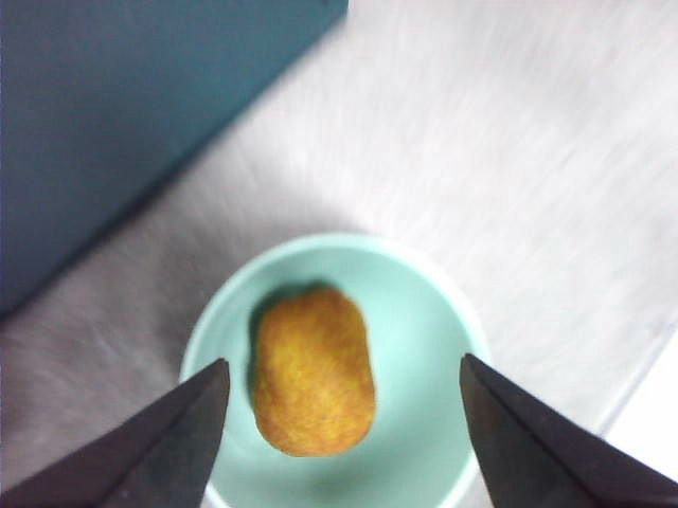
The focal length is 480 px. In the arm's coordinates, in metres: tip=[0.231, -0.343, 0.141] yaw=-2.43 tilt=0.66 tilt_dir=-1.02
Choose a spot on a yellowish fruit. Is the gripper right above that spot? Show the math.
Yellowish fruit: at (314, 369)
Spot straight below the gripper: (327, 380)
Offset right in the picture: about -0.006 m
Offset up in the picture: about 0.004 m
Picture right, in the arm's axes = (cos(yaw), sin(yaw)) = (cos(-2.43), sin(-2.43)) = (-0.757, -0.653)
Picture up, in the arm's axes = (-sin(yaw), cos(yaw)) = (0.653, -0.757)
Move = offset right * picture right + offset up * picture up = -0.006 * (-0.757, -0.653) + 0.004 * (0.653, -0.757) = (0.007, 0.001) m
New position = tip + move = (0.231, -0.343) + (0.007, 0.001) = (0.238, -0.342) m
Distance to move = sqrt(0.007^2 + 0.001^2) = 0.007 m
Lined up (within 0.02 m)? 0.007 < 0.02, so yes
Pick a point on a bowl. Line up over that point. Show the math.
Bowl: at (424, 274)
Spot straight below the gripper: (327, 380)
Offset right in the picture: about 0.041 m
Offset up in the picture: about 0.045 m
Picture right, in the arm's axes = (cos(yaw), sin(yaw)) = (cos(-2.43), sin(-2.43)) = (-0.757, -0.653)
Picture up, in the arm's axes = (-sin(yaw), cos(yaw)) = (0.653, -0.757)
Move = offset right * picture right + offset up * picture up = 0.041 * (-0.757, -0.653) + 0.045 * (0.653, -0.757) = (-0.002, -0.061) m
New position = tip + move = (0.231, -0.343) + (-0.002, -0.061) = (0.229, -0.404) m
Distance to move = sqrt((-0.002)^2 + (-0.061)^2) = 0.061 m
Lined up before moving (within 0.02 m)? 0.061 >= 0.02, so no
